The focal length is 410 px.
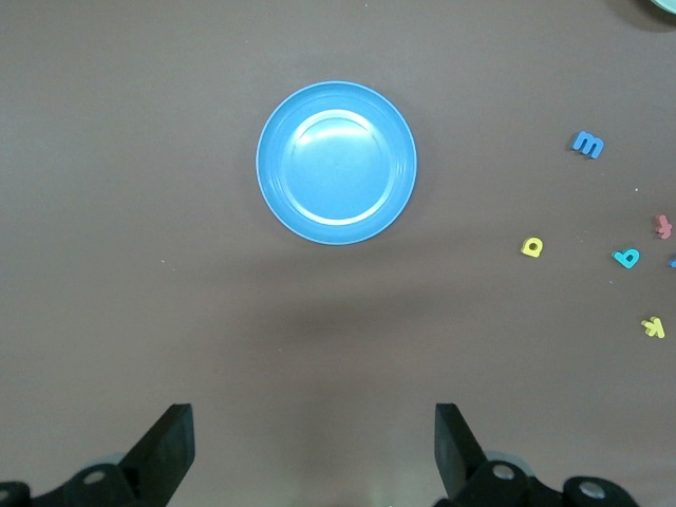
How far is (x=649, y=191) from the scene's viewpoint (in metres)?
0.540

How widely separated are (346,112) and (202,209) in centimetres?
22.7

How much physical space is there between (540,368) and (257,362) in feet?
1.357

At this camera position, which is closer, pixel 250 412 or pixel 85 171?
pixel 85 171

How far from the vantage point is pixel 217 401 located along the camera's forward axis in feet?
1.990

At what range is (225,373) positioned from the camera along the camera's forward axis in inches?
23.48

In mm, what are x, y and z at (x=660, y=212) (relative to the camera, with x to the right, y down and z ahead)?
(430, -61, 546)

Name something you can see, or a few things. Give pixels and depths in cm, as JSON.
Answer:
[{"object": "empty blue plate", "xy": [336, 164], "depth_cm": 52.4}]

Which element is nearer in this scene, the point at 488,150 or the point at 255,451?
the point at 488,150

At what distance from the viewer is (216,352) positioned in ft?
1.931

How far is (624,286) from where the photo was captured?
1.868 ft

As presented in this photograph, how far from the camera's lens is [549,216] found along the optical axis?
0.547m

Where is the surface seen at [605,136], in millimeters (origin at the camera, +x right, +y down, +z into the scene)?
(342, -157, 524)

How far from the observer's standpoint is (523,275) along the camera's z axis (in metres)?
0.565

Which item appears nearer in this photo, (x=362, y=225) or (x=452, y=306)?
(x=362, y=225)

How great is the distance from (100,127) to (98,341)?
29.8 cm

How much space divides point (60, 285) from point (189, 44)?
14.57 inches

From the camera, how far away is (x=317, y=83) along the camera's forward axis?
1.595 ft
